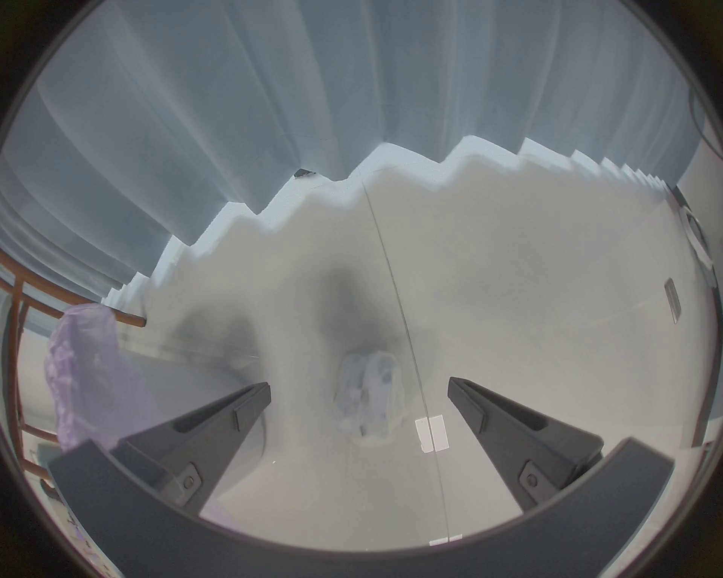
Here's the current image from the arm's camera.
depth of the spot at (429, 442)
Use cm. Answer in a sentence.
Seen from the camera, the spot at (429, 442) lies at a depth of 19.2 centimetres.
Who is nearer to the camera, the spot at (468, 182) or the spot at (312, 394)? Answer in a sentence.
Of the spot at (468, 182) and the spot at (312, 394), the lower depth value goes to the spot at (312, 394).
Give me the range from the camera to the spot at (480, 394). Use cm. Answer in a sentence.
Seen from the camera, the spot at (480, 394) lies at a depth of 6.9 centimetres.
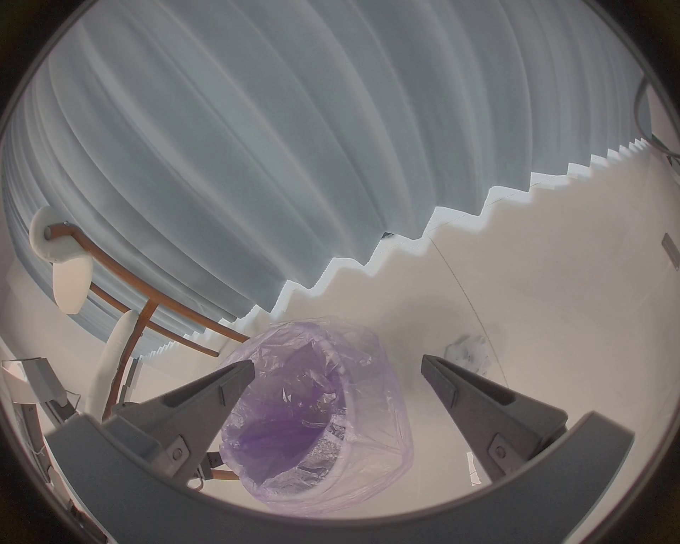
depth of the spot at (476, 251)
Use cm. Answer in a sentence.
Seen from the camera, the spot at (476, 251) lies at a depth of 41.3 centimetres.
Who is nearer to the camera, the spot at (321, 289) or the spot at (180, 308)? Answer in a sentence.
Of the spot at (321, 289) and the spot at (180, 308), the lower depth value goes to the spot at (180, 308).
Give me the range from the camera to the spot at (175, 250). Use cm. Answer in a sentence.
Seen from the camera, the spot at (175, 250) lies at a depth of 48.9 centimetres.
